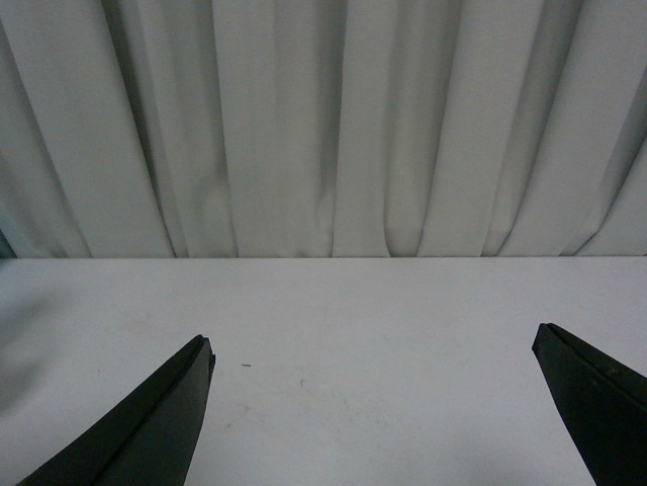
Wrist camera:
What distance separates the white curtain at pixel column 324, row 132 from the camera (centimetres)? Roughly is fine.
50cm.
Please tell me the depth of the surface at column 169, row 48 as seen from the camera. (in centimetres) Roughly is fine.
44cm.
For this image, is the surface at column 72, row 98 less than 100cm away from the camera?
Yes.
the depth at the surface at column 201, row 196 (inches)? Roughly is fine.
22in.
